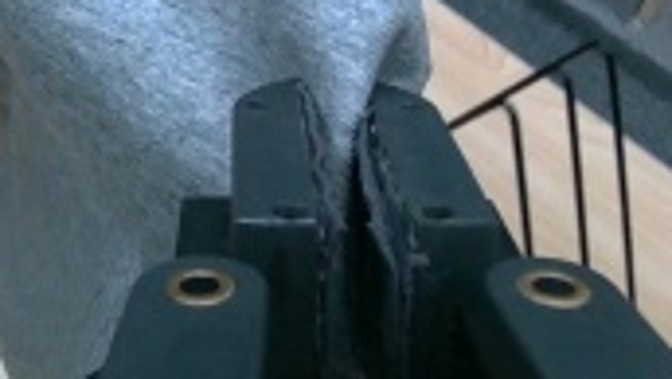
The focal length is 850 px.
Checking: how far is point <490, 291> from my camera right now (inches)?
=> 2.8 inches
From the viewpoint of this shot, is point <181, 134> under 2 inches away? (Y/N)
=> N
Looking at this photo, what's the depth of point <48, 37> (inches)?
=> 4.3 inches
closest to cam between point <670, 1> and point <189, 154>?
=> point <189, 154>
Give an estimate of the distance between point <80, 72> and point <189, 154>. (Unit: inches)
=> 0.9 inches
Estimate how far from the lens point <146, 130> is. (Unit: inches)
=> 4.0 inches
